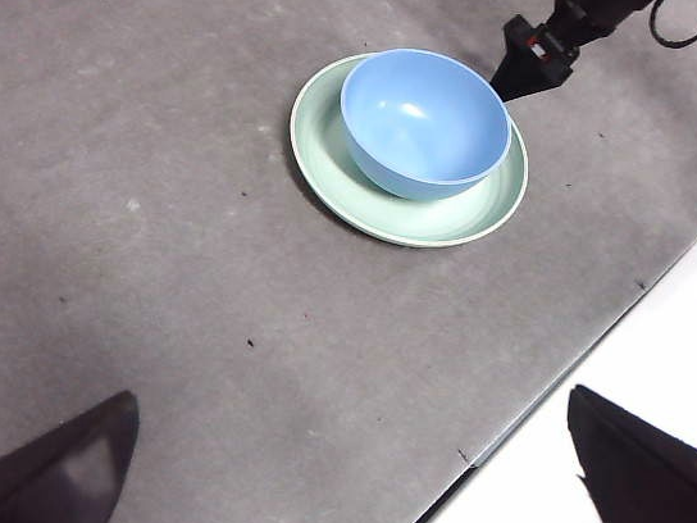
Camera distance of the spot at pixel x=163, y=364? Tell me briefly.
=> The camera is 37.3 centimeters from the spot at pixel x=163, y=364.
Is the bowl located at x=426, y=122 less than 20 centimeters out from the lens? Answer yes or no.
=> no
Work out how far the plate located at x=359, y=187 is from the camera's viewpoint. Tell me briefly.
=> 46.7 centimeters, roughly.
Is it the spot at pixel x=269, y=237 or the spot at pixel x=295, y=0 that's closer to the camera? Tell me briefly.
=> The spot at pixel x=269, y=237 is closer.
Is it the case that the spot at pixel x=620, y=517 lies farther from the camera than the spot at pixel x=308, y=505? Answer yes or no.
=> no
